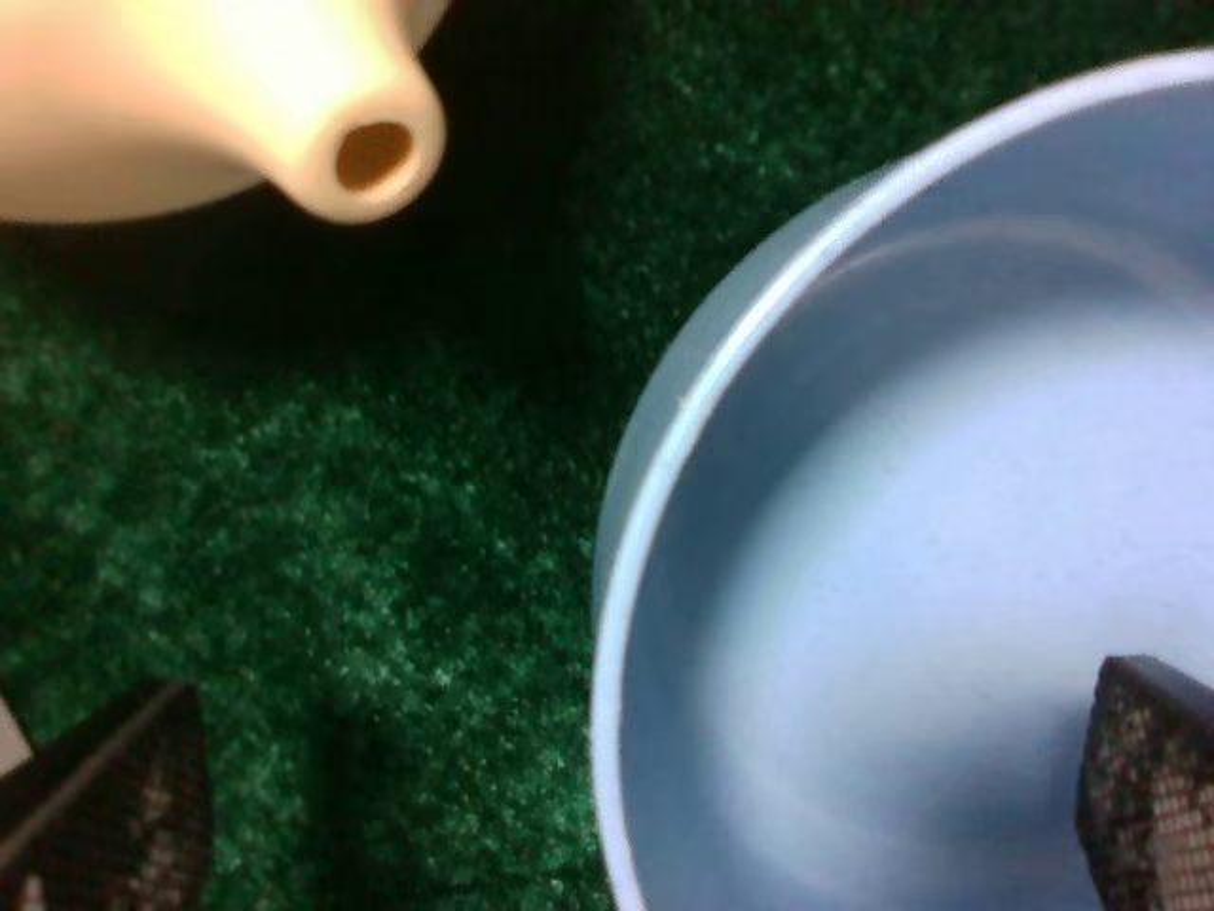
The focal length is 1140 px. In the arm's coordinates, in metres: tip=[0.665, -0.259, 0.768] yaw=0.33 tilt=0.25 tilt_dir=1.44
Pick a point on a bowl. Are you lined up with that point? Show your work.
Bowl: at (911, 572)
Spot straight below the gripper: (646, 756)
Error right in the picture ≈ 0.040 m
Error up in the picture ≈ 0.009 m
Picture right, in the arm's axes = (cos(yaw), sin(yaw)) = (cos(0.33), sin(0.33)) = (0.946, 0.324)
Picture up, in the arm's axes = (-sin(yaw), cos(yaw)) = (-0.324, 0.946)
Move = error right × picture right + error up × picture up = 0.040 × (0.946, 0.324) + 0.009 × (-0.324, 0.946) = (0.035, 0.021) m
New position = tip + move = (0.665, -0.259) + (0.035, 0.021) = (0.700, -0.238) m
Length of the move = √(0.035² + 0.021²) = 0.041 m
Lined up (within 0.02 m)? 0.041 ≥ 0.02, so no
